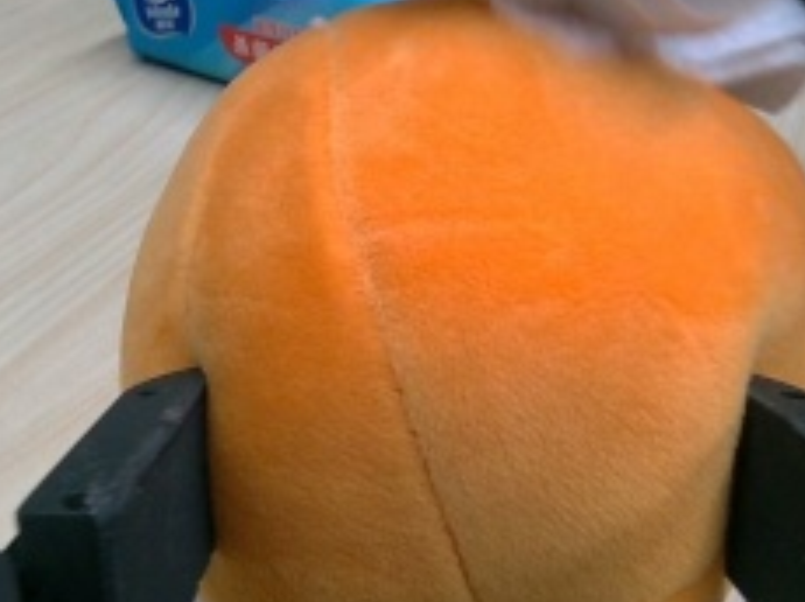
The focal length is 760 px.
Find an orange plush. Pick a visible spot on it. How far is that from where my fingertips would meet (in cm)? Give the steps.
Where the fingertips would meet: at (456, 418), depth ≈ 11.4 cm
Orange plush: at (481, 271), depth ≈ 7.8 cm
Ahead = object depth - fingertip depth = 7.8 - 11.4 = -3.6 cm
Right of the fingertips ≈ 0.0 cm
Down from the fingertips ≈ -1.7 cm
Distance = √(ahead² + right² + down²) = √((-3.6)² + 0.0² + (-1.7)²) = 4.0 cm
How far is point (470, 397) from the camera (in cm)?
7.6
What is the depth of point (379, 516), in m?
0.077
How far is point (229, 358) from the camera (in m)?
0.084
